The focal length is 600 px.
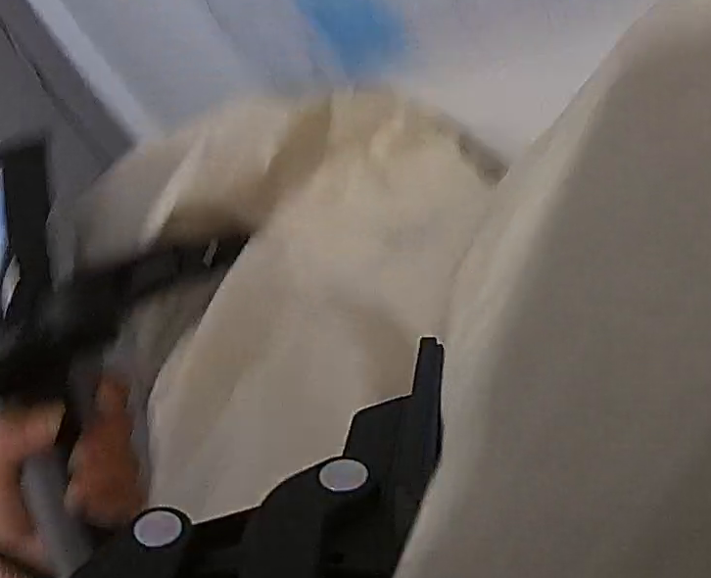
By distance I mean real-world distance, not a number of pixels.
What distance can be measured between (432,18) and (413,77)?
66 mm

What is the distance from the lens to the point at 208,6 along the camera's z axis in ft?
1.76

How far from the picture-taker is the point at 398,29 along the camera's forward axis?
13.62 inches

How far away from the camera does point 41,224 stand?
10.78 inches

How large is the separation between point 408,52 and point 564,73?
0.393ft

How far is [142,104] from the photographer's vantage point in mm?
1229

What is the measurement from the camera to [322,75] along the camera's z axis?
474mm

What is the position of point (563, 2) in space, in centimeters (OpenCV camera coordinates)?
(9.0, -12.7, 23.5)

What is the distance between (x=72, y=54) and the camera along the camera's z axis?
116.8 centimetres

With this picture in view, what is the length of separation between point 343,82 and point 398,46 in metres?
0.10

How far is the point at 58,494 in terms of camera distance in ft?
0.85

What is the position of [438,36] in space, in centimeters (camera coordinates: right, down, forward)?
(4.5, -14.4, 32.3)

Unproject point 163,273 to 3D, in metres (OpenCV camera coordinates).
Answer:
(-0.096, -0.006, 0.290)

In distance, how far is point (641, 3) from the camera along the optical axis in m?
0.20

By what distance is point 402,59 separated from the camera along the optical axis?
368mm
